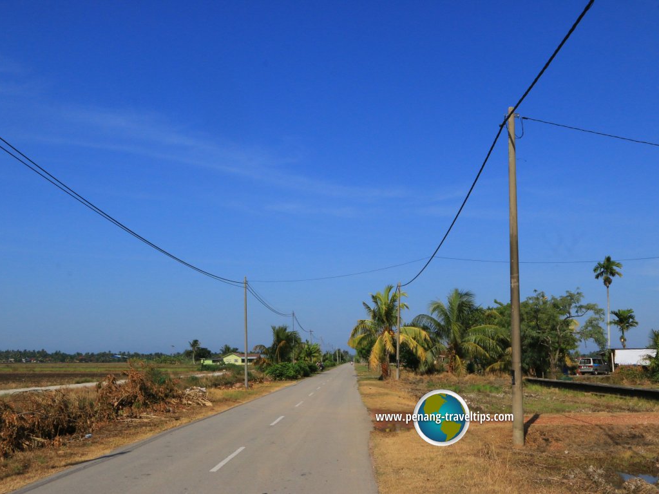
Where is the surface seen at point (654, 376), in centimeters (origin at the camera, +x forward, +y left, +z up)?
(3682, -2118, -846)

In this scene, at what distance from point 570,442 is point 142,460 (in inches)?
378

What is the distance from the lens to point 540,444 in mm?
12661

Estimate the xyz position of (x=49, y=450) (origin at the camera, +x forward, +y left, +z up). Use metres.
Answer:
(13.25, 6.62, -4.82)

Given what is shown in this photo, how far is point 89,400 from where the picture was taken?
62.9ft

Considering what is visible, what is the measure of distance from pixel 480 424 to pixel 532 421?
58.9 inches

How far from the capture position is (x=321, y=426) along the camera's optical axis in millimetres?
17122

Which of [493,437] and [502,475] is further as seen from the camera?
[493,437]

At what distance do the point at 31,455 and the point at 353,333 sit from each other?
35.8 m

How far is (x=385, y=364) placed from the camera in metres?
46.9

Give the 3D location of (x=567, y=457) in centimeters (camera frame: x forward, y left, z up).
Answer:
(1129, -476, -422)

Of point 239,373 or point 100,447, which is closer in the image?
point 100,447

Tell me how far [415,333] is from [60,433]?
33.3m

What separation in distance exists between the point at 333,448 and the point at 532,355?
37.8 metres

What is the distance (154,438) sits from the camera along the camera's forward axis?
15.0 meters

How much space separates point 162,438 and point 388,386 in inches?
1016

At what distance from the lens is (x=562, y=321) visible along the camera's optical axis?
44584 mm

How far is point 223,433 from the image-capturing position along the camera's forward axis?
15761 millimetres

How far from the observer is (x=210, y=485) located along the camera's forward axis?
892 centimetres

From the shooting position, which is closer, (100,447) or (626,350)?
(100,447)

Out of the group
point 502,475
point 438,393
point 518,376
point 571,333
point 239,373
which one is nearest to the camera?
point 502,475

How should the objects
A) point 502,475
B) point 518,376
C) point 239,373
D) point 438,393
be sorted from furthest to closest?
point 239,373 > point 438,393 > point 518,376 > point 502,475

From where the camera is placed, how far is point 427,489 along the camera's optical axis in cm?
867
